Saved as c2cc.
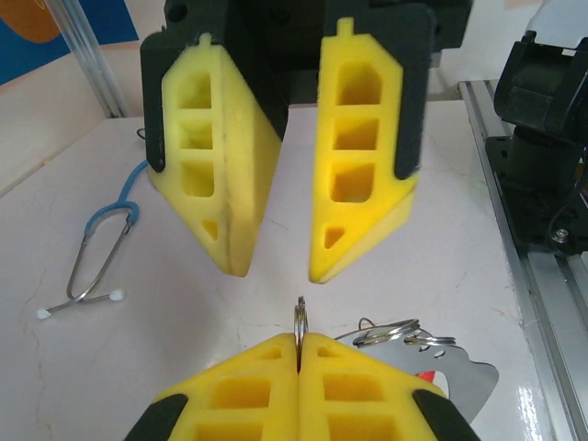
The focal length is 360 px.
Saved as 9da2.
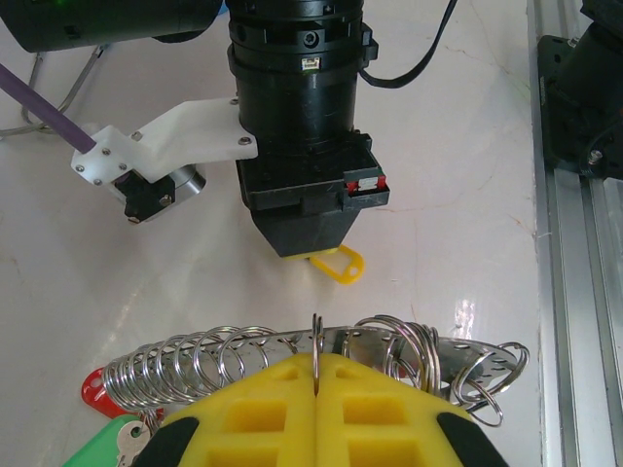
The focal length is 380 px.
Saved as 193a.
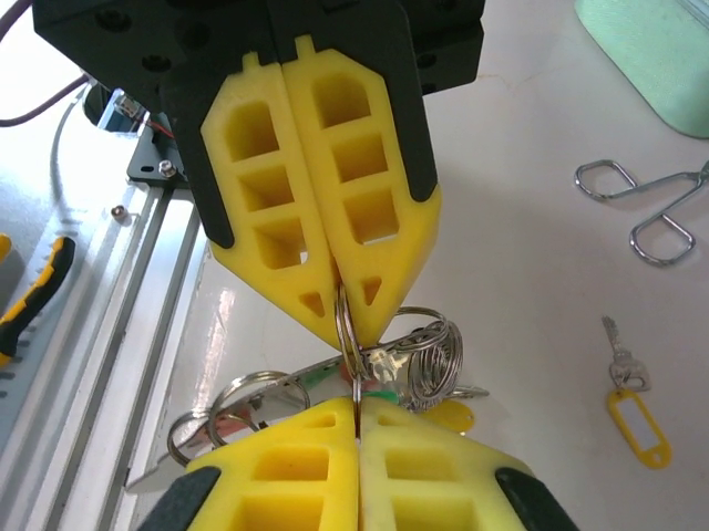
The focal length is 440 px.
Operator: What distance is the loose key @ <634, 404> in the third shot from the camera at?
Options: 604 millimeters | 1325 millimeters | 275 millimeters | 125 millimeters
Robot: 275 millimeters
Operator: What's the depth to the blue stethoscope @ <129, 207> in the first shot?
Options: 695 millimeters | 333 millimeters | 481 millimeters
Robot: 481 millimeters
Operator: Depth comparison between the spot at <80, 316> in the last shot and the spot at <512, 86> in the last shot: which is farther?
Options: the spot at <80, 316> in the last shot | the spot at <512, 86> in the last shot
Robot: the spot at <512, 86> in the last shot
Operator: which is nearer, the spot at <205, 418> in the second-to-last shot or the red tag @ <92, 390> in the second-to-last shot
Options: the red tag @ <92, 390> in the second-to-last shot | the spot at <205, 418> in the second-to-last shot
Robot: the spot at <205, 418> in the second-to-last shot
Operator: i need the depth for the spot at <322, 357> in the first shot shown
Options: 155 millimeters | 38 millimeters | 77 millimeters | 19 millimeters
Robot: 77 millimeters
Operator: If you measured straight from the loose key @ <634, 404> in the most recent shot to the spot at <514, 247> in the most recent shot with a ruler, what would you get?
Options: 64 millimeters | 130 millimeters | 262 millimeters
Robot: 130 millimeters
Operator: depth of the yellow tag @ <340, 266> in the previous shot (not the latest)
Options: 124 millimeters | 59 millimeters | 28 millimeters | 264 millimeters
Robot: 264 millimeters
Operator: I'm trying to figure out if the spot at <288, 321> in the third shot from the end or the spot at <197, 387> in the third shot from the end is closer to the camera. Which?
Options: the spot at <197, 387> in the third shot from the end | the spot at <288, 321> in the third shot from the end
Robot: the spot at <197, 387> in the third shot from the end
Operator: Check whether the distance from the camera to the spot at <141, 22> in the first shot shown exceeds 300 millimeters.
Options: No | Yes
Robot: Yes
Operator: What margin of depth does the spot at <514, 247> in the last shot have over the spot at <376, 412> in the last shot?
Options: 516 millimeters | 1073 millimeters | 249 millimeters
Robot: 249 millimeters
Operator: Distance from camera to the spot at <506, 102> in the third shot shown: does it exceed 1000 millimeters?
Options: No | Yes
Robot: No
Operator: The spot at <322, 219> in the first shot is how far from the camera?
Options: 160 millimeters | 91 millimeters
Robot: 91 millimeters
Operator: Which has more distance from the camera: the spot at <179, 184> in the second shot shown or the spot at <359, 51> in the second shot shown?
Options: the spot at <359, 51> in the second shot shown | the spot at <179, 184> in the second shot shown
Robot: the spot at <179, 184> in the second shot shown
